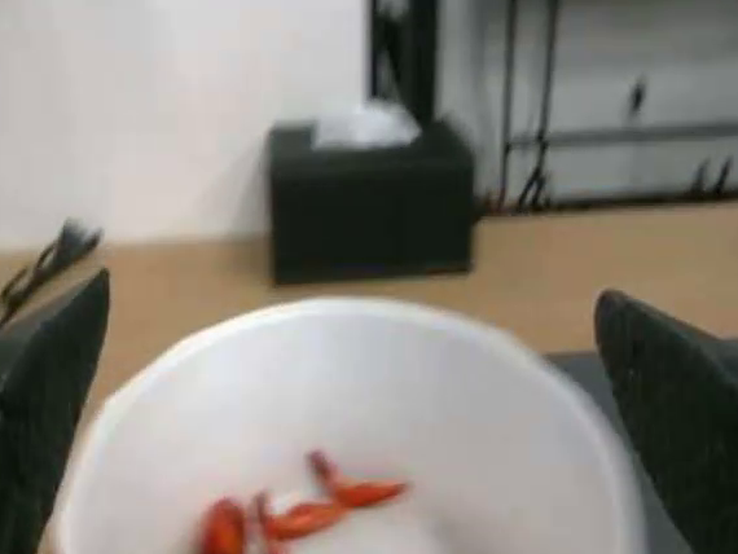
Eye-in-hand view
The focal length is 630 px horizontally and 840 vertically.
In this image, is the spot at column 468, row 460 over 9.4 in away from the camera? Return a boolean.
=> True
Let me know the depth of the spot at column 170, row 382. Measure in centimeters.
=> 32.3 cm.
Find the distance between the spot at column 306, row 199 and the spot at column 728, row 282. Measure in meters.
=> 0.397 m.
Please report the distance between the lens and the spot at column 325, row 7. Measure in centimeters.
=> 66.8 cm.
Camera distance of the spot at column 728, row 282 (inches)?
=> 24.4 in.
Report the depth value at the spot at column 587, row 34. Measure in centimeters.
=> 296.9 cm.
